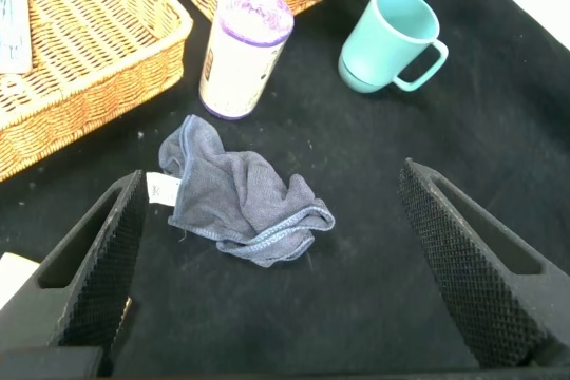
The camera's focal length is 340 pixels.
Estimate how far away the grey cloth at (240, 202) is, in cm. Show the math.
Actual span ≈ 15.3 cm
Endpoints: (160, 156), (310, 243)
Span in pixels = √((310 − 160)² + (243 − 156)²) = 173 px
Depth = focal length × actual span ÷ span in pixels = 340 × 15.3 ÷ 173 = 30.1 cm
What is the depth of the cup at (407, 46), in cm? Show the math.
Actual span ≈ 10.6 cm
Endpoints: (343, 46), (445, 46)
Span in pixels = 445 − 343 = 102 px
Depth = focal length × actual span ÷ span in pixels = 340 × 10.6 ÷ 102 = 35.3 cm
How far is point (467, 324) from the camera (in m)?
0.088
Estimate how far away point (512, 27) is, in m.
0.576
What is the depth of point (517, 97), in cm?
50.5
